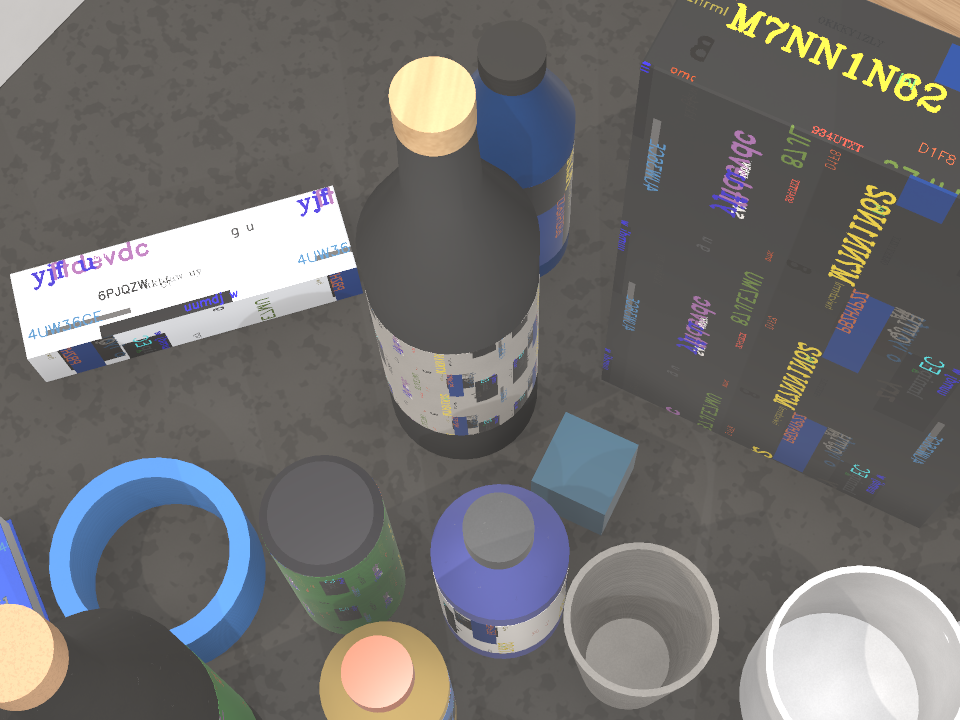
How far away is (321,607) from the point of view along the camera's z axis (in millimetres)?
724

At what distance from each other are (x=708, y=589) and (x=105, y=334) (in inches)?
13.08

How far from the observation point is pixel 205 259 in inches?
32.27

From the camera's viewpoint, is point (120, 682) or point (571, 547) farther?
point (571, 547)

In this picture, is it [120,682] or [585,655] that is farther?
[585,655]

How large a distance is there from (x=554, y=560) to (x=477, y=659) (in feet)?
0.37

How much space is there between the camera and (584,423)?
0.78 meters

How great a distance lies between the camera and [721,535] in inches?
31.38

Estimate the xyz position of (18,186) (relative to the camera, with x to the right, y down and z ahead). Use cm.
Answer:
(-25.4, -9.6, 87.8)

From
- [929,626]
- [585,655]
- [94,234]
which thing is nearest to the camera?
[929,626]

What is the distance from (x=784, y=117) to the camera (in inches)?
20.77

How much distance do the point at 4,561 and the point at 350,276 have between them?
0.22 m

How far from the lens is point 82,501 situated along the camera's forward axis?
76.2 centimetres

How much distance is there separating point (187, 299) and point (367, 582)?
19.8 centimetres

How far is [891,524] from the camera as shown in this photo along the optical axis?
0.80m

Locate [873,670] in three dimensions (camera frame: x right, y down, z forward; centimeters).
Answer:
(19.0, 15.0, 76.7)

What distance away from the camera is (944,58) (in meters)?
0.53
